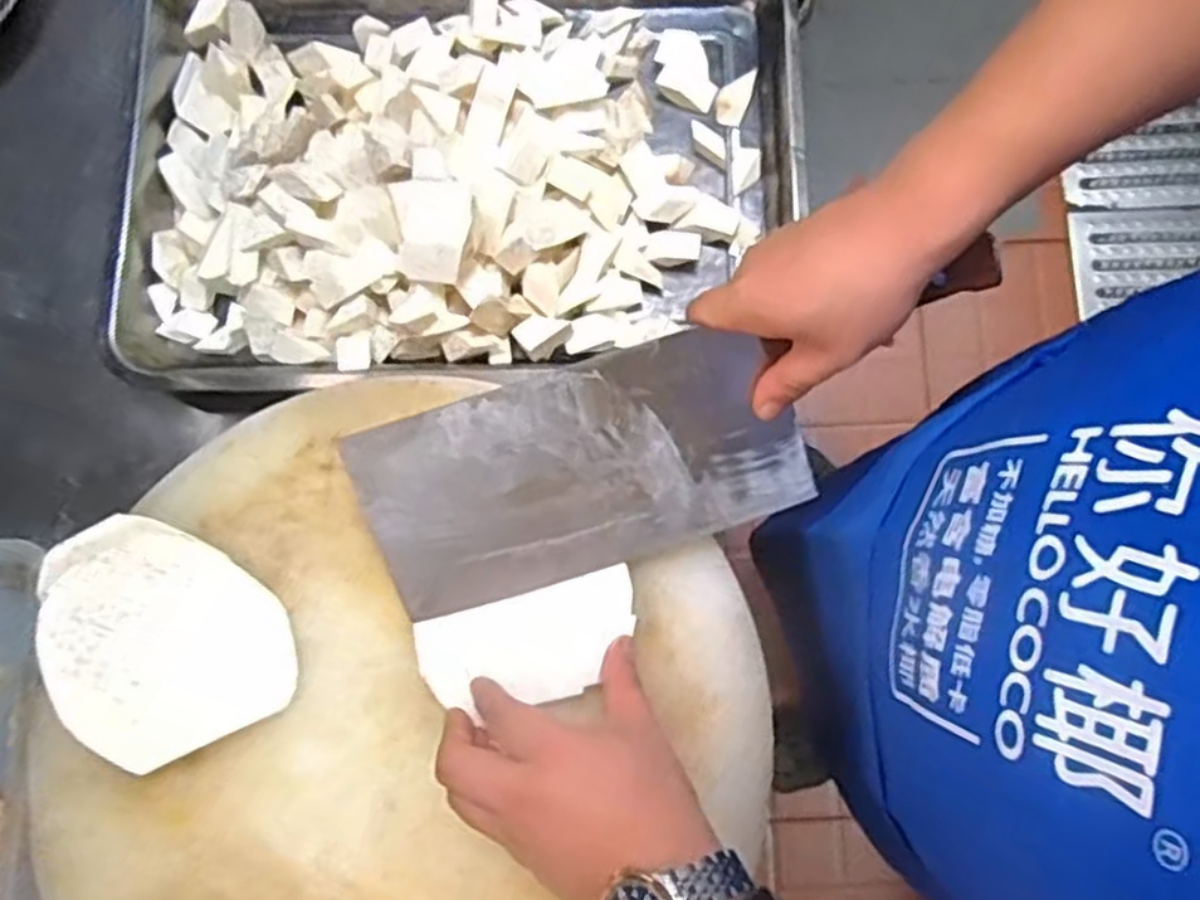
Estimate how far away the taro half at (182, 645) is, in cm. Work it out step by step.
Edge pixels: (34, 644), (295, 644)
Actual size: about 13.8 cm
Size in pixels = 295 - 34 = 261 px
Focal length: about 860 px
Distance from the camera = focal length * actual size / size in pixels = 860 * 13.8 / 261 = 45.5 cm
